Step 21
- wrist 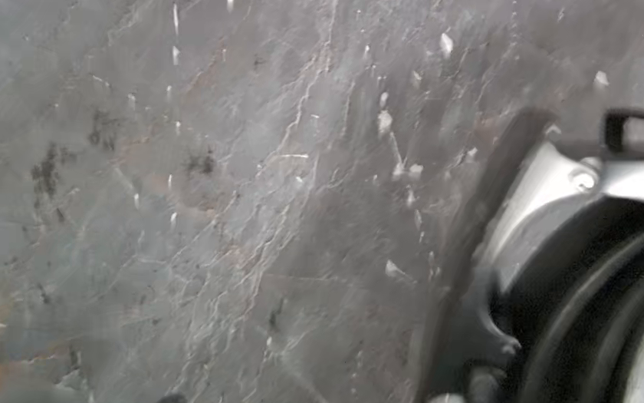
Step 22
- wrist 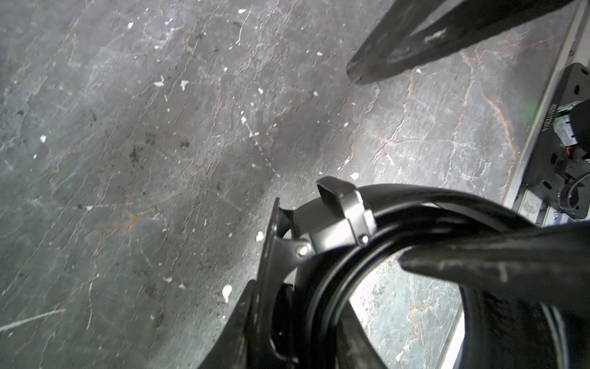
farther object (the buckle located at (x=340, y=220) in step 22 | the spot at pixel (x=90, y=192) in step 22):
the spot at pixel (x=90, y=192) in step 22
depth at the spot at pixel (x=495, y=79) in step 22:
27 centimetres
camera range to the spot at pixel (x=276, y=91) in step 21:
19 centimetres
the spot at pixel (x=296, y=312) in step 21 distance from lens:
17 centimetres
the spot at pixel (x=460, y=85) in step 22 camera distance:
26 centimetres
